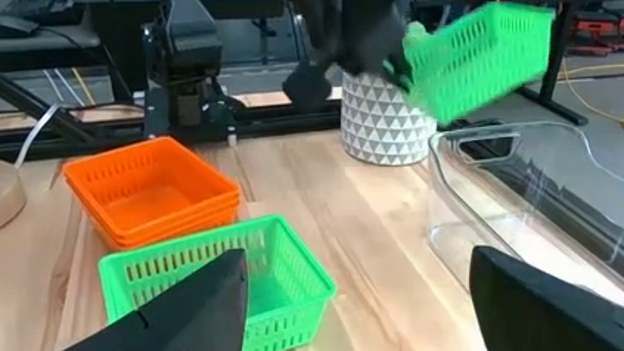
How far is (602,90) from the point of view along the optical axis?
374.5 centimetres

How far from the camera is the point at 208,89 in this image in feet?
2.263

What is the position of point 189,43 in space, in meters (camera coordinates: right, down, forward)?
(-0.153, -0.165, 0.607)

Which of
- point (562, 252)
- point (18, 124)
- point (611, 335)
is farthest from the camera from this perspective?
point (18, 124)

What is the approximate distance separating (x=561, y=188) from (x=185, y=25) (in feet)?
1.607

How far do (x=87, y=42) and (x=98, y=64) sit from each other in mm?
46

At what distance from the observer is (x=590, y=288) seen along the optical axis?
1.393ft

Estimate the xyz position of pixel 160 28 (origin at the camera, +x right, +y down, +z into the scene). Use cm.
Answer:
(-19.8, -19.1, 63.1)

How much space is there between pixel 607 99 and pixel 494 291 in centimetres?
416.8

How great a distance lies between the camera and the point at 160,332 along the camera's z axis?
0.066 m

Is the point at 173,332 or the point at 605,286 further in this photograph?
the point at 605,286

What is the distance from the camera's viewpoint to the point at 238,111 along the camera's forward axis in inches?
28.69

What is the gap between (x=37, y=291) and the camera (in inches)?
16.51

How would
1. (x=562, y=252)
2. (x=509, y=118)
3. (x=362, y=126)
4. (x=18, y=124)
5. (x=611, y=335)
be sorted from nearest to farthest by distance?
(x=611, y=335)
(x=562, y=252)
(x=362, y=126)
(x=18, y=124)
(x=509, y=118)

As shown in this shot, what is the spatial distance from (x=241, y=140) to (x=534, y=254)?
0.416 m

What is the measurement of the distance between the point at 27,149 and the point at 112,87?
0.376 m

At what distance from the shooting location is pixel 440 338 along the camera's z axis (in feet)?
1.230

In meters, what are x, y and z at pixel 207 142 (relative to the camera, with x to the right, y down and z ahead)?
(-0.149, -0.047, 0.687)

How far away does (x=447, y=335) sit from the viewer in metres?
0.378

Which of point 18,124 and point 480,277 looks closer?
point 480,277

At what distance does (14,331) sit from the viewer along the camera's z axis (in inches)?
14.96

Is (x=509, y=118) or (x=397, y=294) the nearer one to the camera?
(x=397, y=294)

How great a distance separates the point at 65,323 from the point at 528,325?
1.305 ft
